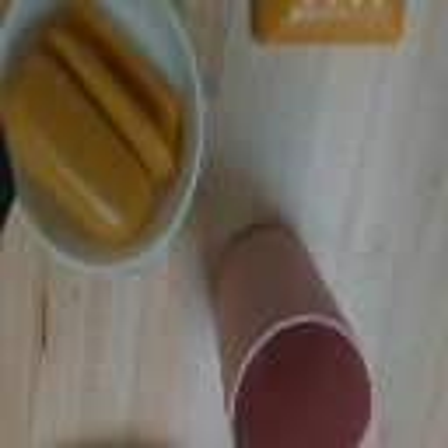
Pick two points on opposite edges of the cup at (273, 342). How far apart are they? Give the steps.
Real size ≈ 7.4 cm
Edge pixels: (222, 349), (351, 333)
Size in pixels = √((351 − 222)² + (349 − 333)²) = 130 px
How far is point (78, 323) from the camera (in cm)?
29.9
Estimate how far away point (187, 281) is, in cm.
30.0
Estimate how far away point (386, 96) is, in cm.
28.7
